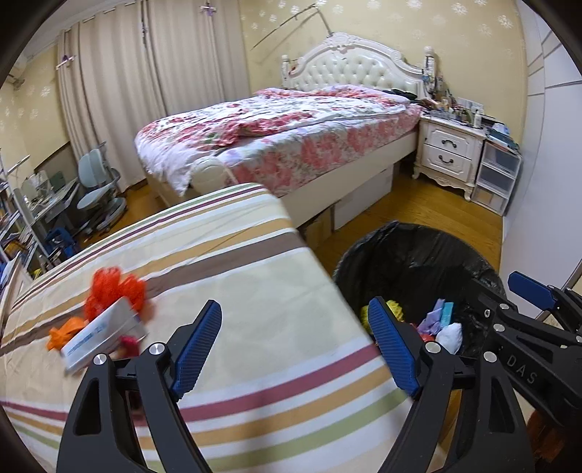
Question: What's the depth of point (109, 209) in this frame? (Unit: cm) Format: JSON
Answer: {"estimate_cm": 173.6}

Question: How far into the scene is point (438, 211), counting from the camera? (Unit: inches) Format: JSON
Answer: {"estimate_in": 50.1}

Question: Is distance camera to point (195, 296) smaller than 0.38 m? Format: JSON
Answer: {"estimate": true}

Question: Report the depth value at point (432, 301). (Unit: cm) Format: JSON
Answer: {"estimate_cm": 32.7}

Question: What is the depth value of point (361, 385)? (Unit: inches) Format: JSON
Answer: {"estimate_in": 5.0}

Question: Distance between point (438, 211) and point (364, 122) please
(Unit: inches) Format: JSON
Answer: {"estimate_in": 32.4}

